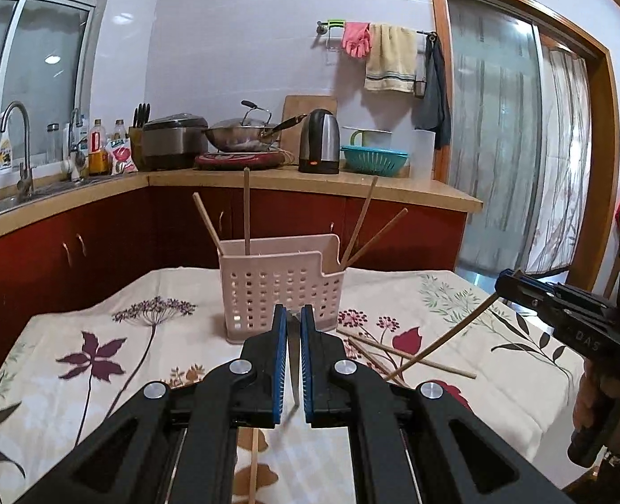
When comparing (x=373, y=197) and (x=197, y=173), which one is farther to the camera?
(x=197, y=173)

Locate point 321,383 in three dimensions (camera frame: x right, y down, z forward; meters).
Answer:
(0.003, 0.037, 0.071)

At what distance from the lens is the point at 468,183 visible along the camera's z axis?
1401mm

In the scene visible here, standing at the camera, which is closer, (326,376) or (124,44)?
(326,376)

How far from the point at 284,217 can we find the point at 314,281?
461 mm

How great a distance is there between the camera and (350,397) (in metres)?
0.066

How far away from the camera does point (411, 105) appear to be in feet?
3.658

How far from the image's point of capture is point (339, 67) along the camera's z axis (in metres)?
1.108

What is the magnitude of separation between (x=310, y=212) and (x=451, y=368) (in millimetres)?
577

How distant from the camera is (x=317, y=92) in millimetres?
1174

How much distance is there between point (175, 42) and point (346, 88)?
42.90 inches

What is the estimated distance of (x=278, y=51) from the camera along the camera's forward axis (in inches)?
44.06

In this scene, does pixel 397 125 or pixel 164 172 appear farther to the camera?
pixel 397 125

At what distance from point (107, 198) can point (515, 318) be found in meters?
1.151

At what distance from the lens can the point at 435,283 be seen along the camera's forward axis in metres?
0.622

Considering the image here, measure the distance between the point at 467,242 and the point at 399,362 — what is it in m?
1.442

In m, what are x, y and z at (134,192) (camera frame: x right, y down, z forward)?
(-0.608, -0.207, 0.803)

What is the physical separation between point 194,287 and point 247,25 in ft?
4.573

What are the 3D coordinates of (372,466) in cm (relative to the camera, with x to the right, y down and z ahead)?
(1.3, 4.1, 4.0)

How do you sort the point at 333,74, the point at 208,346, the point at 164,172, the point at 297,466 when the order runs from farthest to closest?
the point at 333,74 > the point at 164,172 > the point at 208,346 > the point at 297,466

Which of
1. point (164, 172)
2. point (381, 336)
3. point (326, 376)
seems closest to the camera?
point (326, 376)

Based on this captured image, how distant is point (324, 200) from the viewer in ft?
2.564

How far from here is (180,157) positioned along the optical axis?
98.1 cm
